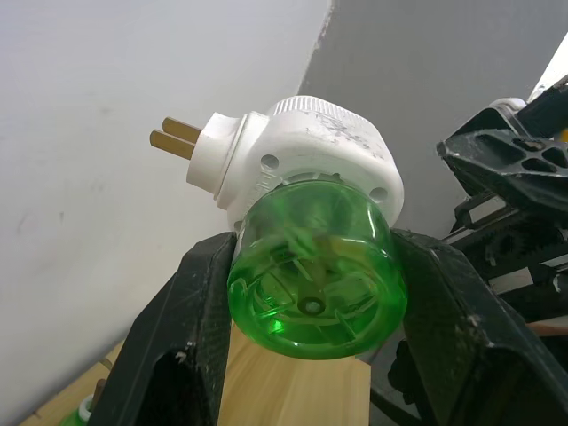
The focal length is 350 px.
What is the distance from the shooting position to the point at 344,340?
8.7cm

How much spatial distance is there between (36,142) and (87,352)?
10.15 inches

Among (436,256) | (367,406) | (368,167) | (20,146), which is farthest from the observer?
(367,406)

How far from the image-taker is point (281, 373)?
0.464 metres

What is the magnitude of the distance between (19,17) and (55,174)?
10.5cm

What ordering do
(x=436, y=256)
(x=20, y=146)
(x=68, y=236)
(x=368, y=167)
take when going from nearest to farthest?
(x=436, y=256)
(x=368, y=167)
(x=20, y=146)
(x=68, y=236)

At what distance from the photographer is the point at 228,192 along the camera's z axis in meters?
0.105

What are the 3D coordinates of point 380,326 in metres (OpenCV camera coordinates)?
(0.023, 0.027, 0.083)

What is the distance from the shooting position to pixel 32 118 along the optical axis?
0.734 ft

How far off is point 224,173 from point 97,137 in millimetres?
226

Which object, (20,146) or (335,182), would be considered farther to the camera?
(20,146)

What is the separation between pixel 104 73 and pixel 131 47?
3.3 cm

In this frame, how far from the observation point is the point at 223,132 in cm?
10.8

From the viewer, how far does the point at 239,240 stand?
0.092 metres

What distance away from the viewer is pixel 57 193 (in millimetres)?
267

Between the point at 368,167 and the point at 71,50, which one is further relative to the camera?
the point at 71,50

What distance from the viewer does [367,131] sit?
111 mm

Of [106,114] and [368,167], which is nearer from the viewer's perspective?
[368,167]

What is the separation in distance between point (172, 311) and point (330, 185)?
49 mm

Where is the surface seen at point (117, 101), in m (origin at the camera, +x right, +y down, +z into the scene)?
(-0.135, -0.091, 0.288)

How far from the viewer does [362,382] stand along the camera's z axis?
19.48 inches

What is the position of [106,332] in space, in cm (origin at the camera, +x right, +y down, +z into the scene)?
(-20.6, 13.9, 41.1)

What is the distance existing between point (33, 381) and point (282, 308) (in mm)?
352
